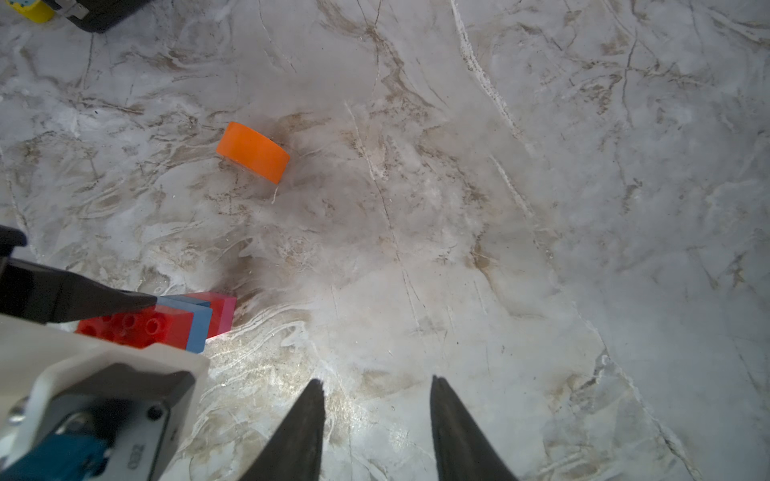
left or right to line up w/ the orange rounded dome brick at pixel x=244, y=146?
left
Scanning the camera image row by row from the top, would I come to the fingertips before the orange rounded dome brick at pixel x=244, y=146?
no
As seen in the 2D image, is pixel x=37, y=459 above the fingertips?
no
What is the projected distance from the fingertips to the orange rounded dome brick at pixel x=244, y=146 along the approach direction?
0.195 m
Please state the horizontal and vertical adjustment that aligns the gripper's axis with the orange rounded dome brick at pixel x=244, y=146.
0.126 m left, 0.047 m up
